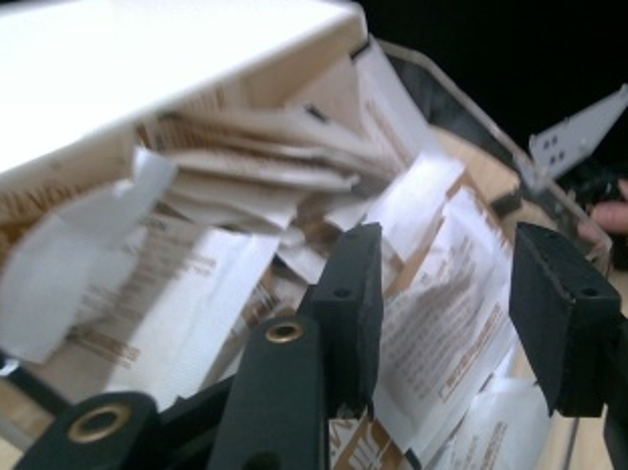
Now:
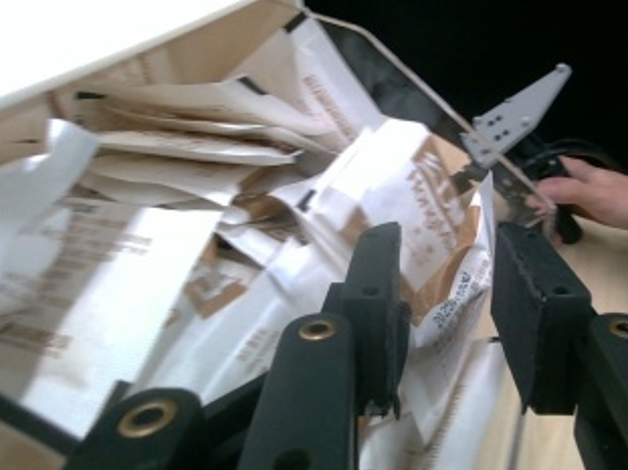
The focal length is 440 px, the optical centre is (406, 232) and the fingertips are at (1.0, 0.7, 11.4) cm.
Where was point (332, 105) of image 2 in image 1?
[389, 130]
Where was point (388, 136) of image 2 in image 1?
[437, 162]
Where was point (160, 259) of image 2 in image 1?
[221, 278]
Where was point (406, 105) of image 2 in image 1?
[462, 129]
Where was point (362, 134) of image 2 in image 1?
[418, 158]
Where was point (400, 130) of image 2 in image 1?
[449, 156]
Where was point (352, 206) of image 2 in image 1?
[400, 230]
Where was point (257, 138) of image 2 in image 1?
[317, 160]
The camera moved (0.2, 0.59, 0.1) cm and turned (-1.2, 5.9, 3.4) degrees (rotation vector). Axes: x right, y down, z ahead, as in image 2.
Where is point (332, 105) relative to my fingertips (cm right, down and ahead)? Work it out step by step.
Same point in image 1: (389, 130)
Lens distortion: small
Without the rotation = (389, 130) rotated by (1.2, -5.9, -3.4) degrees = (337, 122)
Disparity in y = 122 - 105 = 17 px
Pixels from centre = 122 - 232 = -110 px
Depth = (focal length * move down - pixels from centre * move ahead) / disparity = (440 * 0.59 - (-110) * 0.1) / 17 = (259.6 - (-11)) / 17 = 270.6 / 17 = 15.9 cm
Right of the camera = (x - centre x) * depth / focal length = (332 - 406) * 15.9 / 440 = -2.7 cm
Down from the camera = (y - centre y) * depth / focal length = (105 - 232) * 15.9 / 440 = -4.6 cm
Offset = (right, down, depth) - fingertips = (-2.7, -4.6, 15.9) - (1.0, 0.7, 11.4) = (-3.7, -5.3, 4.5) cm
Is that point where the fingertips would close? no
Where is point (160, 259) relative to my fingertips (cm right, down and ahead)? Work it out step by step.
Same point in image 1: (221, 278)
Lens distortion: small
Without the rotation = (221, 278) rotated by (1.2, -5.9, -3.4) degrees = (169, 284)
Disparity in y = 284 - 259 = 25 px
Pixels from centre = 284 - 232 = 52 px
Depth = (focal length * move down - pixels from centre * move ahead) / disparity = (440 * 0.59 - 52 * 0.1) / 25 = (259.6 - 5.2) / 25 = 254.4 / 25 = 10.2 cm
Right of the camera = (x - centre x) * depth / focal length = (160 - 406) * 10.2 / 440 = -5.7 cm
Down from the camera = (y - centre y) * depth / focal length = (259 - 232) * 10.2 / 440 = 0.6 cm
Offset = (right, down, depth) - fingertips = (-5.7, 0.6, 10.2) - (1.0, 0.7, 11.4) = (-6.7, -0.1, -1.2) cm
Is that point where the fingertips would close? no
